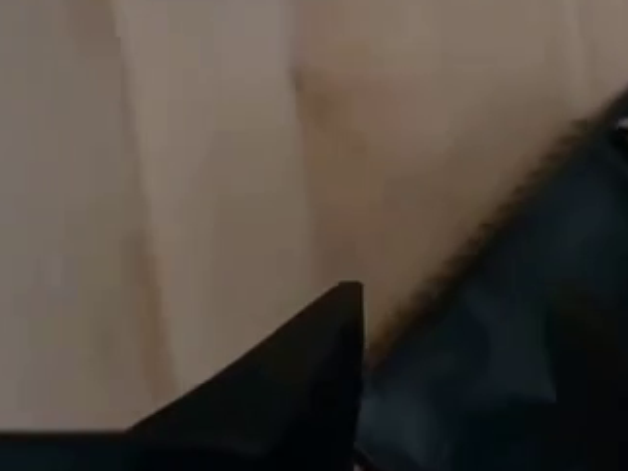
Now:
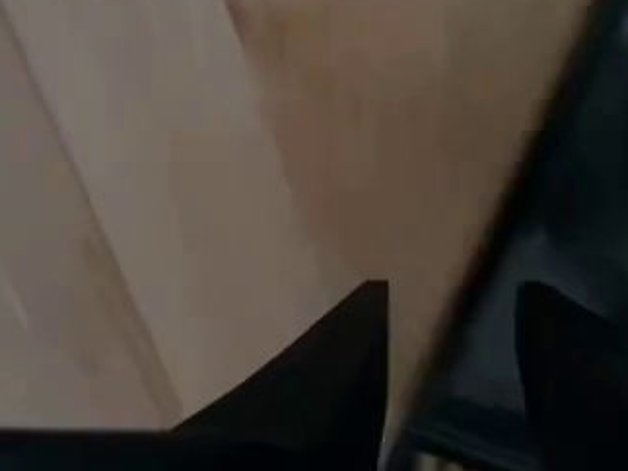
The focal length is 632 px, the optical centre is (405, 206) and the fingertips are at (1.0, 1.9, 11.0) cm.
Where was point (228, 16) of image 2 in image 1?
[289, 76]
